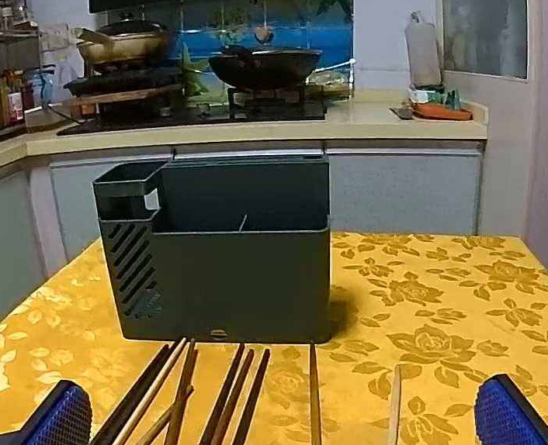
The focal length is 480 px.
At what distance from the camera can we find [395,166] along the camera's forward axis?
3.612 feet

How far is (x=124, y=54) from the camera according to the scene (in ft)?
4.149

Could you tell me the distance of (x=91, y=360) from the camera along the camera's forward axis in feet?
1.394

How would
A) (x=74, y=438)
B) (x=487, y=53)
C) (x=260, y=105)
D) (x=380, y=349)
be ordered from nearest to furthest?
(x=74, y=438) < (x=380, y=349) < (x=487, y=53) < (x=260, y=105)

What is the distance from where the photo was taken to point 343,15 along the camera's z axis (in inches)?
59.41

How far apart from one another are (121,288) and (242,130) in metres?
0.732

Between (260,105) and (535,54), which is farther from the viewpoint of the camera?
(260,105)

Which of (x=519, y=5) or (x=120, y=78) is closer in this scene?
(x=519, y=5)

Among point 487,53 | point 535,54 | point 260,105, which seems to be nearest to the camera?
point 535,54

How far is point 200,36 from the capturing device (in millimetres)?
1577

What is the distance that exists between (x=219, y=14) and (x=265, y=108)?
48.1cm

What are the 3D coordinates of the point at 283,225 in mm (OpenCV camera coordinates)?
(9, 3, 447)

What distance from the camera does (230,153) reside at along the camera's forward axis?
113.8cm

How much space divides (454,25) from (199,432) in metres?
1.391

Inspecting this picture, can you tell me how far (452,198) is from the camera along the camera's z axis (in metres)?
1.110

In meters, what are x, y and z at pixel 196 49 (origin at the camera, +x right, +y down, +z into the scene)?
(-0.272, -0.612, 1.595)

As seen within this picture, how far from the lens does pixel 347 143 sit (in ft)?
3.610

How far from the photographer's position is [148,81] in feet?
4.056

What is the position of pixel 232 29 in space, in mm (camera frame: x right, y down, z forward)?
(-144, -671, 1558)

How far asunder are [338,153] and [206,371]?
0.790 metres

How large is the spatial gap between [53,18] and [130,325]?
63.07 inches

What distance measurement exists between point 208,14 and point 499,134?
3.519ft

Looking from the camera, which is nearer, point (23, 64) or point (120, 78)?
point (120, 78)
